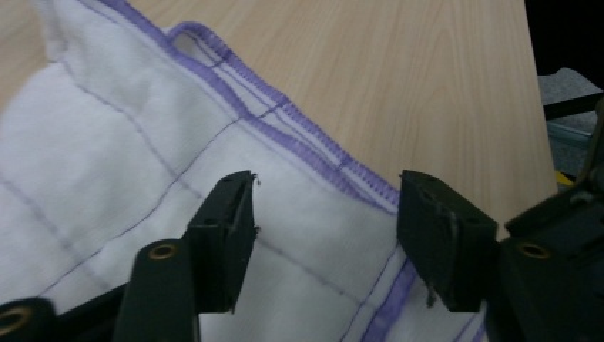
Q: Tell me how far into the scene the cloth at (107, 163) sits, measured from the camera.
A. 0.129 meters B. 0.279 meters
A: A. 0.129 meters
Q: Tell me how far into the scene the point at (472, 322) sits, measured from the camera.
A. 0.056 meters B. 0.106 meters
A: B. 0.106 meters
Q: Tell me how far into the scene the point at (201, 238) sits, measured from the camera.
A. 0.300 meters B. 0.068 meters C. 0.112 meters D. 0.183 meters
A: B. 0.068 meters
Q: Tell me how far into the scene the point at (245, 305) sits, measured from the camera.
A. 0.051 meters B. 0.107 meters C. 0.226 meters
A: B. 0.107 meters
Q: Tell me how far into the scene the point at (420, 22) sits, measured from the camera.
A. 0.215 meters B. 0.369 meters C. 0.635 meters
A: A. 0.215 meters
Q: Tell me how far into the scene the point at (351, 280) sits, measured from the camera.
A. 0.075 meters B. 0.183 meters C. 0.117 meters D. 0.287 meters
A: C. 0.117 meters
